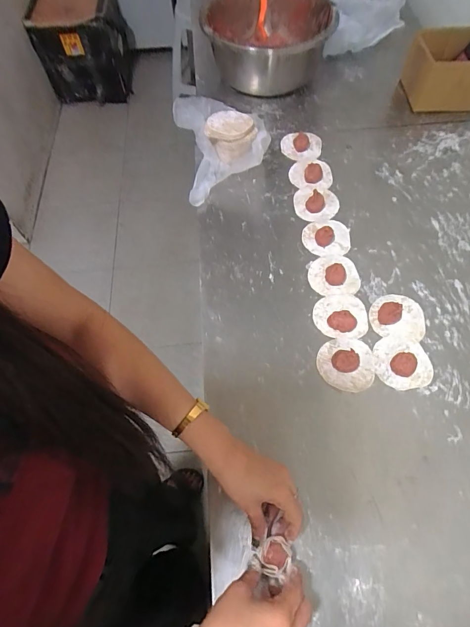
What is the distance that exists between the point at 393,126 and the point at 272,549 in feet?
2.819

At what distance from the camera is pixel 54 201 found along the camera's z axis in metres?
1.925

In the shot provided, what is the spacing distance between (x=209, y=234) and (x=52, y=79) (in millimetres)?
2058

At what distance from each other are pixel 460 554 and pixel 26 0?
266.4cm

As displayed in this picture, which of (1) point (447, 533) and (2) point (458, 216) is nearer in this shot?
(1) point (447, 533)

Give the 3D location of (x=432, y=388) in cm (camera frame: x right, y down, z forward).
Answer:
(28.0, 10.6, 51.1)

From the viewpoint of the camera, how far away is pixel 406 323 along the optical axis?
22.00 inches

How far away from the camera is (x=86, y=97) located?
2.100m

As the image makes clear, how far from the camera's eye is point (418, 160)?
2.381 ft

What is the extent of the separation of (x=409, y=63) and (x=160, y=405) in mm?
933

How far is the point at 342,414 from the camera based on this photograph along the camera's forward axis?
49.6cm

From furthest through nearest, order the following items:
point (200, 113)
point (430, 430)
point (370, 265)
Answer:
point (200, 113)
point (370, 265)
point (430, 430)

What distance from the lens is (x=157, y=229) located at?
1884 mm

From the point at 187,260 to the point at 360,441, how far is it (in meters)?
1.362

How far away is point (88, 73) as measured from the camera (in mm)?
2003

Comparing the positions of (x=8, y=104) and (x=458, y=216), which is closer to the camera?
(x=458, y=216)

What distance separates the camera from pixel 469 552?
0.421 m

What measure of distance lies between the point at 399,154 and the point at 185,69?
1756mm

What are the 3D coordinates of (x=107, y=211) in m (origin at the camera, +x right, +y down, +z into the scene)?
(-0.695, -0.555, 1.960)

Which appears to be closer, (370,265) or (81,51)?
(370,265)

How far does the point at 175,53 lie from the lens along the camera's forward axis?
2.160 meters

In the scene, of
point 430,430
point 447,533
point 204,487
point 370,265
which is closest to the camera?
point 447,533

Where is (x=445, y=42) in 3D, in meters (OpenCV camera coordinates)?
(0.459, -0.592, 0.789)
